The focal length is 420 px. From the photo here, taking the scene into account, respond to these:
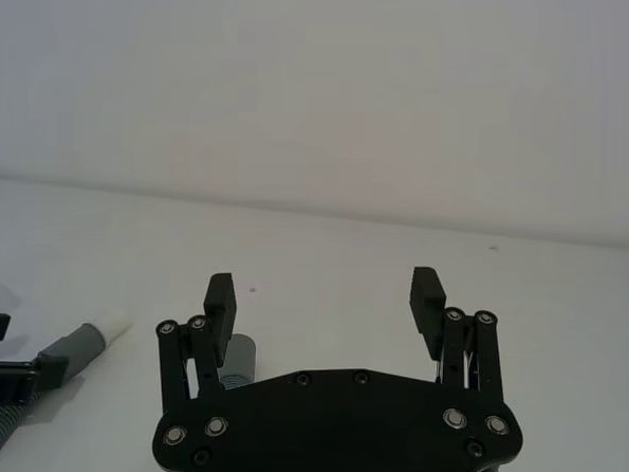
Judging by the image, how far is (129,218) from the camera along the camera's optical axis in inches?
18.37

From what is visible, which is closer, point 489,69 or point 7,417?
point 7,417

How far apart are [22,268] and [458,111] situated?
0.451 meters

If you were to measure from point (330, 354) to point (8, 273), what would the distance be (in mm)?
308

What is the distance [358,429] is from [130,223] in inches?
16.60

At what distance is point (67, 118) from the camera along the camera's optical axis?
479mm

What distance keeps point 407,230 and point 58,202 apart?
0.412 meters

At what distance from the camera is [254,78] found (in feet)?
1.395

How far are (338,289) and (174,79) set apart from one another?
28.0 centimetres

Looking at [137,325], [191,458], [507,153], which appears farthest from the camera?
[507,153]

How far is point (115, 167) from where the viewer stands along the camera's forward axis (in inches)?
20.03

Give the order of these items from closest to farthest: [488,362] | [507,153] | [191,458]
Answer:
[191,458], [488,362], [507,153]

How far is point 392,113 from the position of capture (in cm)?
42.7

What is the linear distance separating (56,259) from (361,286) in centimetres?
29.9

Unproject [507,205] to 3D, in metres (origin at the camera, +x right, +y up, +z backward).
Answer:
(0.218, 0.034, -0.469)

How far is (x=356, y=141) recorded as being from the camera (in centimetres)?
45.0

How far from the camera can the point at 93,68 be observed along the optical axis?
442mm

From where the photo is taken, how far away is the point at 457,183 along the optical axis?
46.2 cm

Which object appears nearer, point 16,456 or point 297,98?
point 16,456

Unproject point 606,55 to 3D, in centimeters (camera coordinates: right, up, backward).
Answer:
(26.2, 16.2, -37.2)

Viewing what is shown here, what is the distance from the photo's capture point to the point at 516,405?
297 millimetres

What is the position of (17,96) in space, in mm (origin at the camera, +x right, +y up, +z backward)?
(-346, 162, -471)

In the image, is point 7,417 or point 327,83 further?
point 327,83
